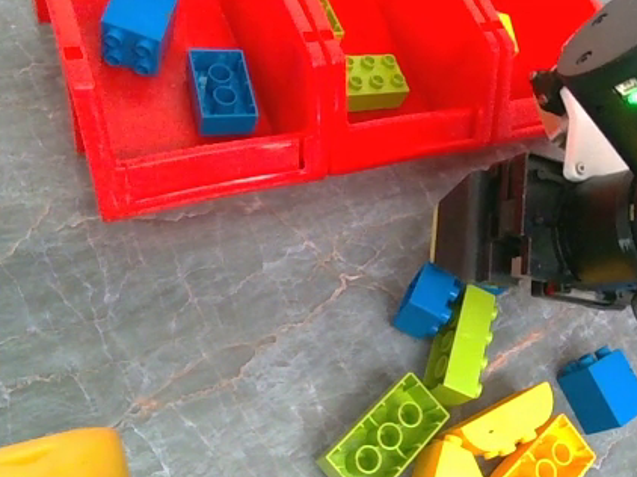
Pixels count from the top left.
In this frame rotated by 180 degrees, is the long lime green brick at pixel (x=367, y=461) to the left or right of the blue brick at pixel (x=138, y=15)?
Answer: left
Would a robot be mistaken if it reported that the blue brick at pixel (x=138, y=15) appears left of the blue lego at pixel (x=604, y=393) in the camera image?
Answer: no
